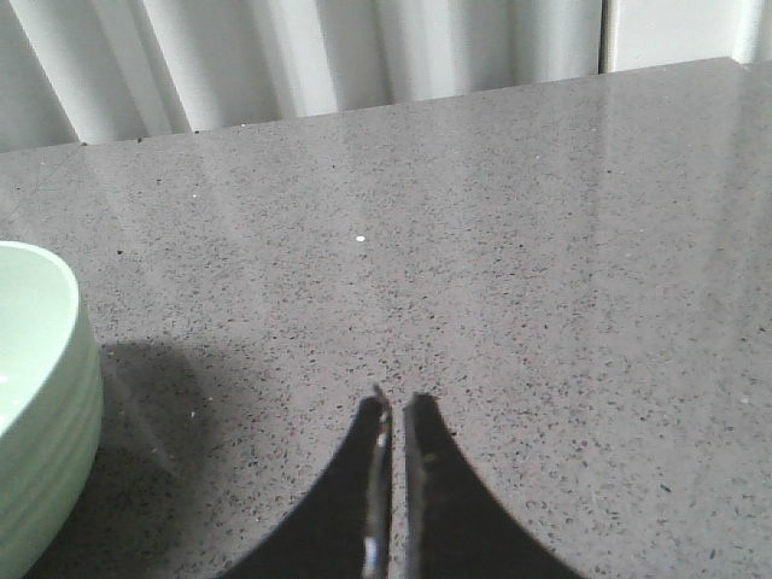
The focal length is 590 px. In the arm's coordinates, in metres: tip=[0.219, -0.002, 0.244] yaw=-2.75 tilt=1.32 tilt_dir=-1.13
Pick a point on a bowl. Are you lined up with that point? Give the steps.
Bowl: at (54, 473)
Where the gripper would land, going straight down: below the image
Offset right in the image ~ -0.130 m
Offset up in the image ~ 0.055 m
Image right, in the arm's axes = (cos(yaw), sin(yaw)) = (cos(-2.75), sin(-2.75)) = (-0.924, -0.382)
Image up, in the arm's axes = (-sin(yaw), cos(yaw)) = (0.382, -0.924)
Move = offset right * image right + offset up * image up = -0.130 * (-0.924, -0.382) + 0.055 * (0.382, -0.924) = (0.141, -0.001) m
New position = tip + move = (0.219, -0.002) + (0.141, -0.001) = (0.360, -0.003) m
Length of the move = sqrt(0.141**2 + (-0.001)**2) = 0.141 m
Lined up (within 0.02 m)? 0.141 >= 0.02, so no
